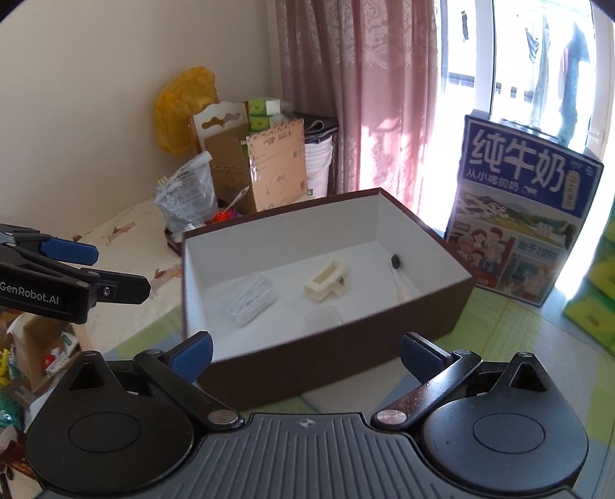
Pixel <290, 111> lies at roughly 1.34 m from the camera.
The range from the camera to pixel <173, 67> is 1.22 m.
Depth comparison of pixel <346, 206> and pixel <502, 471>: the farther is pixel <346, 206>.
